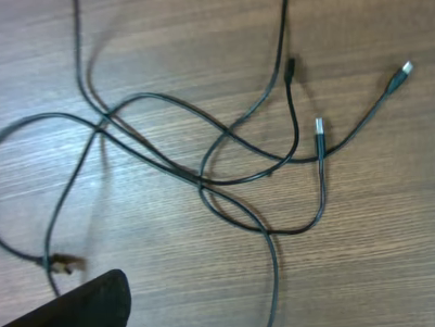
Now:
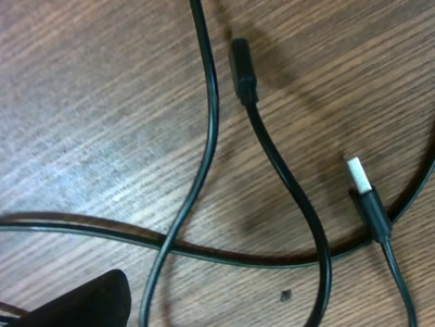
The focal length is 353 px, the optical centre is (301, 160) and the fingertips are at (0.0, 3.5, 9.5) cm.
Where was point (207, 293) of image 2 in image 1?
[234, 161]
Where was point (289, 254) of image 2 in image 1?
[279, 156]
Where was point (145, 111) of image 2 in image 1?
[241, 73]
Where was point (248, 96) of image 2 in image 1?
[289, 80]
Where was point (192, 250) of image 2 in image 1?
[237, 138]
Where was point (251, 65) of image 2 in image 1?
[293, 69]
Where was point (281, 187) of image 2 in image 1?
[286, 124]
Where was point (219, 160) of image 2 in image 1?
[264, 104]
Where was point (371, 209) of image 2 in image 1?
[319, 141]
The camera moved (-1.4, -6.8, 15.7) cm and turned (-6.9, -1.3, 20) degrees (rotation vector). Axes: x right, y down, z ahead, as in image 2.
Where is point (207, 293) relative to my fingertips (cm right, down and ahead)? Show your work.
In image 1: (234, 161)
Lens distortion: small
Corrected for the turn = (234, 161) rotated by (6.9, 1.3, -20) degrees = (239, 141)
Disparity in y = 141 − 293 = -152 px
Pixels from centre = 141 − 160 = -19 px
Depth = (focal length × move down − pixels from centre × move ahead) / disparity = (353 × (-6.8) − (-19) × 15.7) / (-152) = (-2400.4 − (-298.3)) / (-152) = -2102.1 / (-152) = 13.8 cm
Right of the camera = (x − centre x) × depth / focal length = (207 − 301) × 13.8 / 353 = -3.7 cm
Down from the camera = (y − centre y) × depth / focal length = (293 − 160) × 13.8 / 353 = 5.2 cm
From the fingertips = (right, down, depth) − fingertips = (-3.7, 5.2, 13.8) − (0.0, 3.5, 9.5) = (-3.7, 1.7, 4.3) cm
Between the fingers? no
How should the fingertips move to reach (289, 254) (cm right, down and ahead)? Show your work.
In image 1: (279, 156)
Lens distortion: small
Corrected for the turn = (279, 156) rotated by (6.9, 1.3, -20) degrees = (279, 121)
Disparity in y = 121 − 254 = -133 px
Pixels from centre = 121 − 160 = -39 px
Depth = (focal length × move down − pixels from centre × move ahead) / disparity = (353 × (-6.8) − (-39) × 15.7) / (-133) = (-2400.4 − (-612.3)) / (-133) = -1788.1 / (-133) = 13.4 cm
Right of the camera = (x − centre x) × depth / focal length = (289 − 301) × 13.4 / 353 = -0.5 cm
Down from the camera = (y − centre y) × depth / focal length = (254 − 160) × 13.4 / 353 = 3.6 cm
From the fingertips = (right, down, depth) − fingertips = (-0.5, 3.6, 13.4) − (0.0, 3.5, 9.5) = (-0.5, 0.1, 3.9) cm
Between the fingers? no
